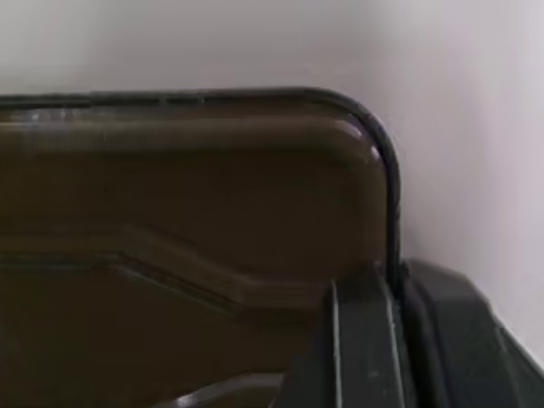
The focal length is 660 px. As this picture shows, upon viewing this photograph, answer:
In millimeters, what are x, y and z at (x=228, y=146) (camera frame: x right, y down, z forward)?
(-7, -9, 103)

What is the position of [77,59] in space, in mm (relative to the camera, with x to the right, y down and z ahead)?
(-33, -25, 116)

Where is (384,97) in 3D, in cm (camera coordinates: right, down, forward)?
(1.8, -1.7, 10.8)

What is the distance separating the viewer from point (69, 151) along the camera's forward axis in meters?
0.106

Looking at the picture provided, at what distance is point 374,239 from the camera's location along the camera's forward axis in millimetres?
100

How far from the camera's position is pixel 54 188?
0.351ft

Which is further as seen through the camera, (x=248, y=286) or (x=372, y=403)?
(x=248, y=286)

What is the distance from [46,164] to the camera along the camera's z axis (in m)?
0.107

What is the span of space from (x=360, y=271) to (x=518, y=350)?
0.025m

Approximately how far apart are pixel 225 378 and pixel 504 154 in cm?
5.8

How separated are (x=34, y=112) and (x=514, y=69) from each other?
0.078 meters

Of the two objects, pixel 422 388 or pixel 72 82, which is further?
pixel 72 82

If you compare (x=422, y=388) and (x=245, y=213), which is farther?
(x=245, y=213)

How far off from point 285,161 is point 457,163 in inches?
1.12

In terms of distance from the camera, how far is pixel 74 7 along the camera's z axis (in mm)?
118

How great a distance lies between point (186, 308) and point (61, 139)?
3.3 centimetres

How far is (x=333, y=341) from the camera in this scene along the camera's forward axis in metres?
0.070

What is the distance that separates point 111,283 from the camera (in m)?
0.107

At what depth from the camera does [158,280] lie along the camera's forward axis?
10.5cm

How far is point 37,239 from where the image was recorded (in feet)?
0.357
